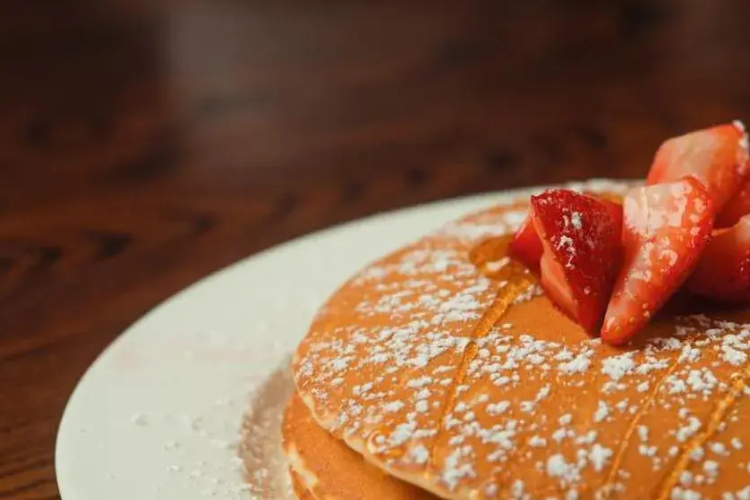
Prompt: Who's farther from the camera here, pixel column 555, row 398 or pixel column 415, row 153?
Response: pixel column 415, row 153

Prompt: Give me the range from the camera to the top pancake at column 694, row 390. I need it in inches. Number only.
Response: 20.7

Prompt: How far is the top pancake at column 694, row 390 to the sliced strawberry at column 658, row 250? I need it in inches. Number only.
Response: 1.4

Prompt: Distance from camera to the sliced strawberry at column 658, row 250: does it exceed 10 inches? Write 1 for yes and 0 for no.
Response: 1

